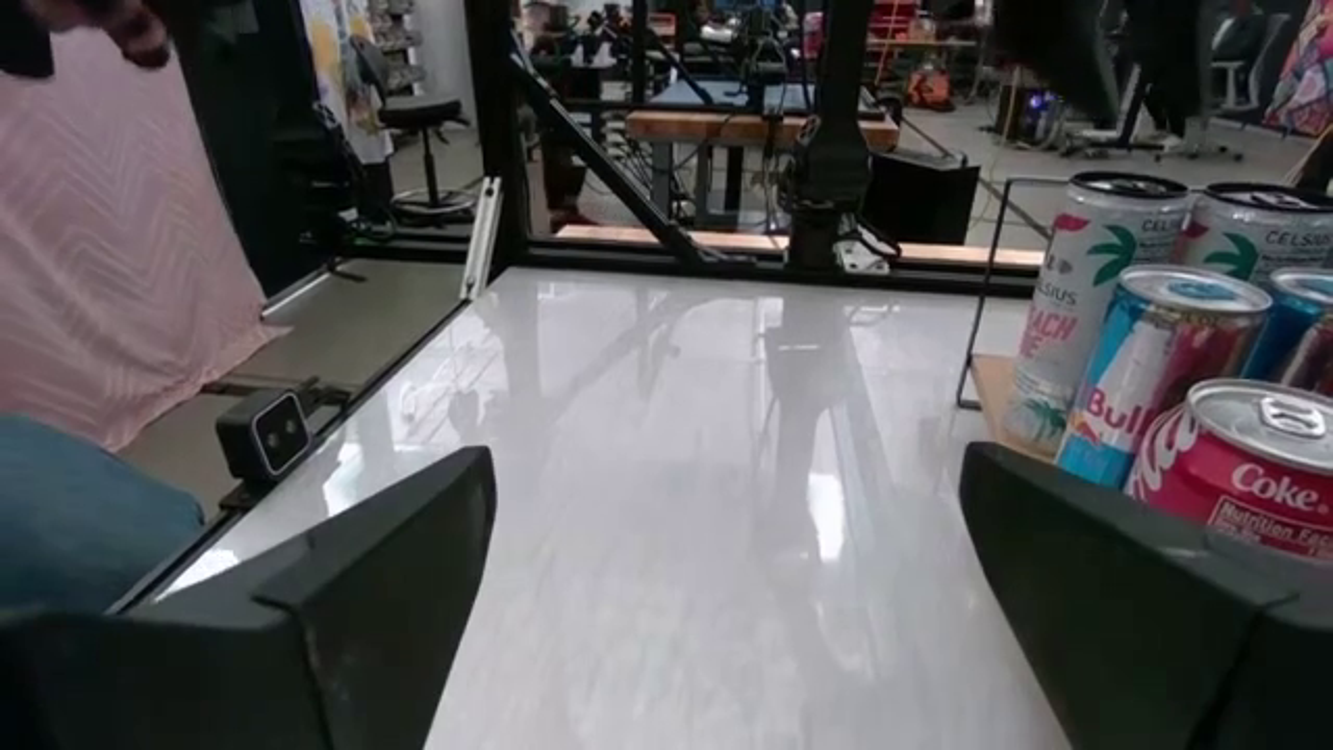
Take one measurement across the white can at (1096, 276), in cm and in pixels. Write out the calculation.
Physical span ≈ 16.0 cm
Endpoints: (1027, 442), (1138, 176)
Span in pixels = sqrt((1138 - 1027)^2 + (442 - 176)^2) = 288 px
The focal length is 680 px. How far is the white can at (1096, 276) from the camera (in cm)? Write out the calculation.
Depth = focal length * physical span / span in pixels = 680 * 16.0 / 288 = 37.8 cm
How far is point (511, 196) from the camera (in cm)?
81.0
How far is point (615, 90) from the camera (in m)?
2.434
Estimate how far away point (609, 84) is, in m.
2.434
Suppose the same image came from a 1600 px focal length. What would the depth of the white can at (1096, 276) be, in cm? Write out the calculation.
Depth = focal length * physical span / span in pixels = 1600 * 16.0 / 288 = 88.9 cm
